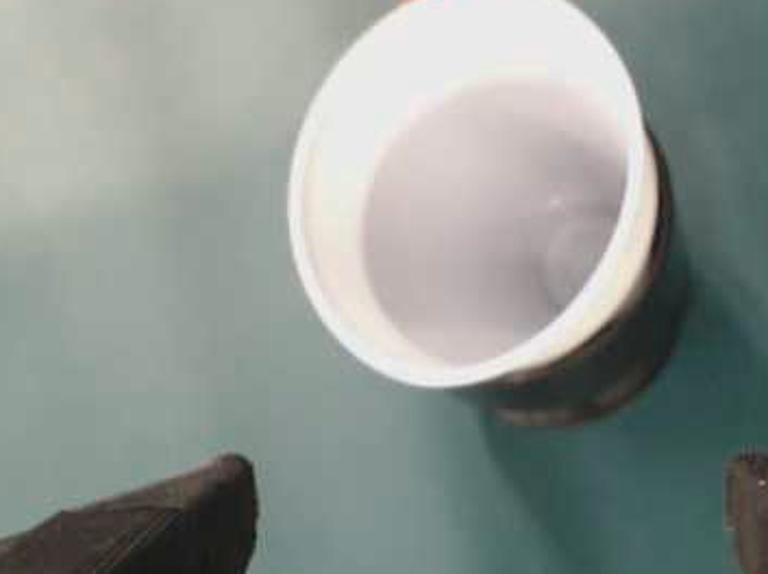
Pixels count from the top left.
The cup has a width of 0.076 m.
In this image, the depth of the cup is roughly 0.323 m.
